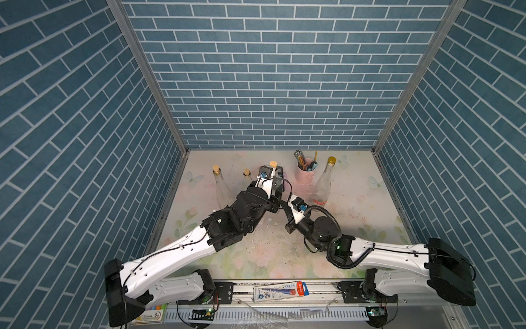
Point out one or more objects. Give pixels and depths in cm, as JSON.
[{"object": "pens in bucket", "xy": [302, 164], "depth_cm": 101.0}, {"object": "pink metal pen bucket", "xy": [303, 178], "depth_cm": 101.4}]
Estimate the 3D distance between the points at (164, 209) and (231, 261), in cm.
46.9
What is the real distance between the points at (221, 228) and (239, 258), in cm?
43.1
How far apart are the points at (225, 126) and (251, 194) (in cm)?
76.9
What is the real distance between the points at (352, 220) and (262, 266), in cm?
46.5
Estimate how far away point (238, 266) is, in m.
0.821
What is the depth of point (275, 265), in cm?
82.0
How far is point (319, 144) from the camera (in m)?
1.250
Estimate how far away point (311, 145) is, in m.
1.253
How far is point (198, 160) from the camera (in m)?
1.197
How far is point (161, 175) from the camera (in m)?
1.029
